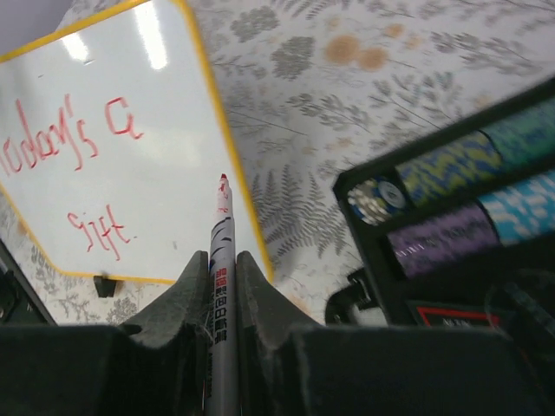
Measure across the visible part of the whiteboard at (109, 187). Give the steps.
Real size ≈ 28.1 cm
Opposite edges: (60, 31), (139, 280)
Size in pixels = √((139 − 60)² + (280 − 31)²) = 261 px
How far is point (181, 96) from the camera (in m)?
0.295
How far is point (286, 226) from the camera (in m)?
0.417
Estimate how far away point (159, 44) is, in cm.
27.9
